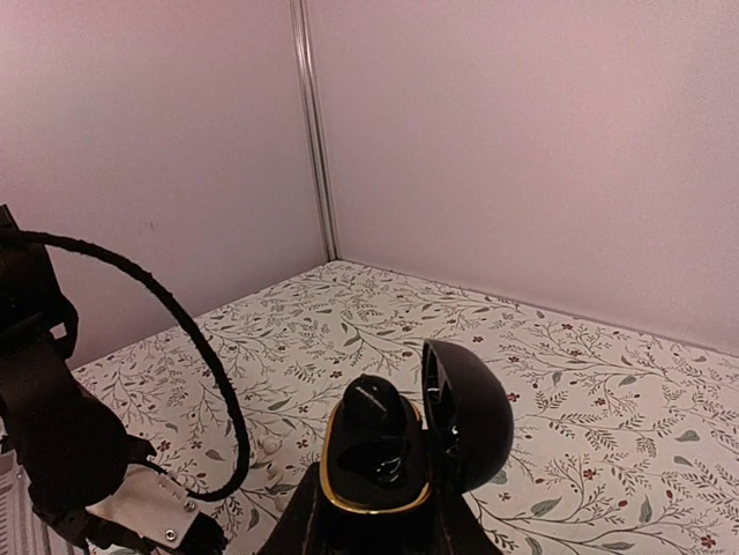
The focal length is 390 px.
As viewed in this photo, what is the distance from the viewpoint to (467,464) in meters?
0.08

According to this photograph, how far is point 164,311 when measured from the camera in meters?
0.77

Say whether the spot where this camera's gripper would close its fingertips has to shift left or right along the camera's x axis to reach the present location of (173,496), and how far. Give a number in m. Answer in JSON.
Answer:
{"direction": "left", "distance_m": 0.128}

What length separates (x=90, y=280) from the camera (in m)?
0.65

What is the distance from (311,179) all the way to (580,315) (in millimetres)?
705

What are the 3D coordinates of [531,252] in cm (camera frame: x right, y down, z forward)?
(27.6, -3.9, 63.6)

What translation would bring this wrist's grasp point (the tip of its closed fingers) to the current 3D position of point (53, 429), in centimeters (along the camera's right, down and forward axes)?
(-13.8, 1.4, 2.9)

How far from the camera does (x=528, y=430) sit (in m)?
0.38

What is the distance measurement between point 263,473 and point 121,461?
242 mm

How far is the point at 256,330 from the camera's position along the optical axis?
0.68m

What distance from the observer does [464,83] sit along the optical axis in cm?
61.8

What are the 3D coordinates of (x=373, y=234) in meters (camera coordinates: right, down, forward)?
(0.007, -0.096, 0.917)

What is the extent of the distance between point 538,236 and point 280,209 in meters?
0.60

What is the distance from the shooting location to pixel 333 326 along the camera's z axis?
2.176 ft

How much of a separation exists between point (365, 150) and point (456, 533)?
2.794 ft

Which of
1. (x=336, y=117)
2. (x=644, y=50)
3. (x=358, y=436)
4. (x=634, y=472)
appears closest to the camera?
(x=358, y=436)

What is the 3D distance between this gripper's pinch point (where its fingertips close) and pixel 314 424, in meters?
0.37

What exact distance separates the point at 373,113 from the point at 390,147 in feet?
0.28

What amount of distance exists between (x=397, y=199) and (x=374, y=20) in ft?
1.28

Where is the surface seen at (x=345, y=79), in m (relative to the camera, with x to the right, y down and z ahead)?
(-0.056, -0.444, 0.817)

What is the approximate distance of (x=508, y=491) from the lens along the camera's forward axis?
0.31 m

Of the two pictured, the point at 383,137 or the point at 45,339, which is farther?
the point at 383,137

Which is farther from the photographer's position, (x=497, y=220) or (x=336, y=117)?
(x=336, y=117)

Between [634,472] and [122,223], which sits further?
[122,223]

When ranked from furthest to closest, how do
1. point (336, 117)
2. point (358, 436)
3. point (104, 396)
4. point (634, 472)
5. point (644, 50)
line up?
1. point (336, 117)
2. point (104, 396)
3. point (644, 50)
4. point (634, 472)
5. point (358, 436)

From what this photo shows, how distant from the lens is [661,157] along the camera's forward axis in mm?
428

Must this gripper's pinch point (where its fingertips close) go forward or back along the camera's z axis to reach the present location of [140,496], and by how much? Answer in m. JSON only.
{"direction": "forward", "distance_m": 0.103}
